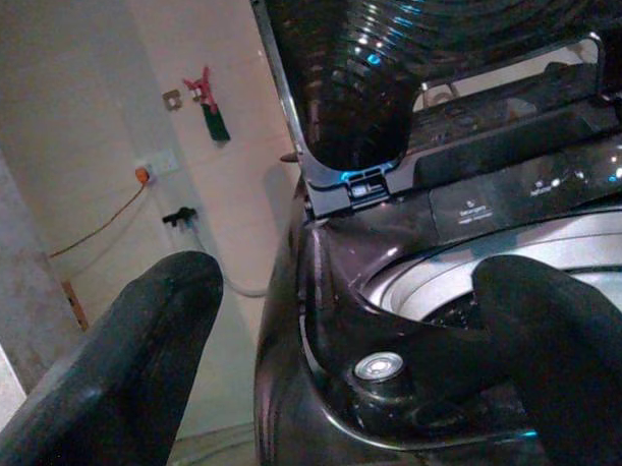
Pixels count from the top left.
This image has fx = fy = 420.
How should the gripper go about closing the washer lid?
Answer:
Keep the jaws clear of the hinge, then lower the lid slowly by its front edge instead of letting it drop.
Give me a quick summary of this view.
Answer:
Two dark gripper fingers are in front of a dark top-loading washing machine with its lid up, beside a pale wall with a plugged-in orange cord, a tap with a hose and a hanging red and green brush-like item.
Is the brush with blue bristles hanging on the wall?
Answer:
The brush-like item on the wall has green bristles, not blue.
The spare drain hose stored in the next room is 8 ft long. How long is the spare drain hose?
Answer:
8 ft
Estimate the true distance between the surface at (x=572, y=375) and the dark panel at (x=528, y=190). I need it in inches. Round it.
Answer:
21 inches.
